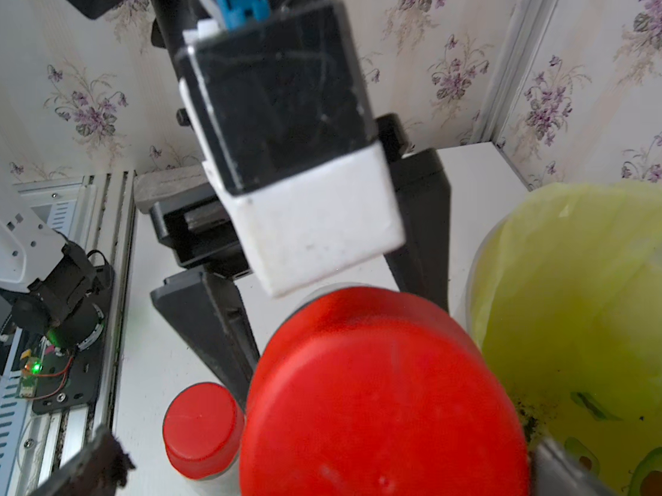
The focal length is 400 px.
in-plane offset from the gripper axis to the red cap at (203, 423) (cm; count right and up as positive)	[-10.2, -20.8]
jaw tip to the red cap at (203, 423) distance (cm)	29.5
